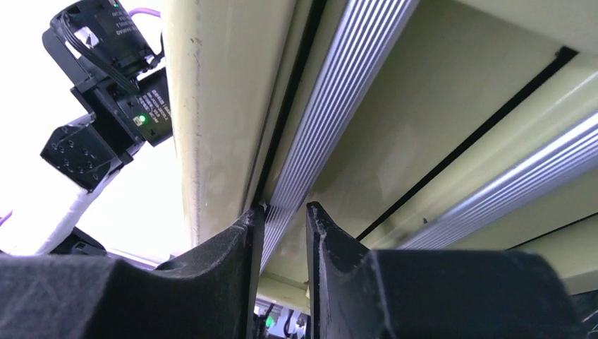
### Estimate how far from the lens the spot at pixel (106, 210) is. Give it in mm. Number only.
732

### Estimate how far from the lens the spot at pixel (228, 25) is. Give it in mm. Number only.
81

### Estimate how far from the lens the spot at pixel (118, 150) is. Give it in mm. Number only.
275

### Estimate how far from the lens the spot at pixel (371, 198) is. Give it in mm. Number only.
156

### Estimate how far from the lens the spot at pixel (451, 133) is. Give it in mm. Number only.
115

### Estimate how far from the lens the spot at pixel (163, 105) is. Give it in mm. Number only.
267

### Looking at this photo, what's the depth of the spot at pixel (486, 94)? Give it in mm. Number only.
101

